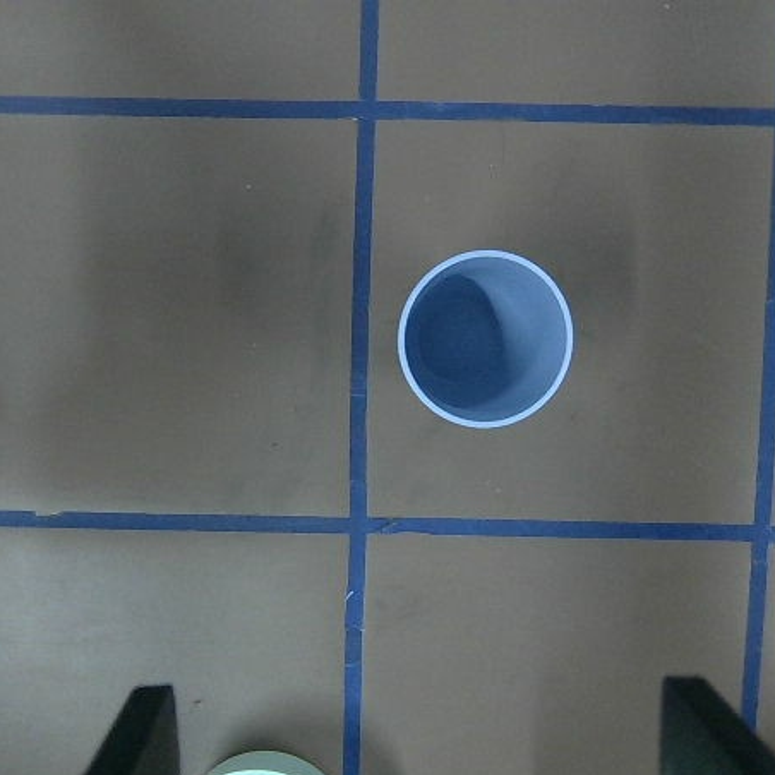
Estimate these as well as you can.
Question: Shift the hand to face the blue cup seen at (x=486, y=321): how much over and up or down?
A) left 6.2 centimeters, then down 8.2 centimeters
B) right 6.2 centimeters, then down 8.2 centimeters
C) right 6.2 centimeters, then up 8.2 centimeters
D) left 6.2 centimeters, then up 8.2 centimeters
Answer: C

Question: Along the approach axis only, how far from the fingertips to the blue cup seen at (x=486, y=321)?
A) 54.2 centimeters
B) 97.4 centimeters
C) 16.8 centimeters
D) 30.1 centimeters
Answer: D

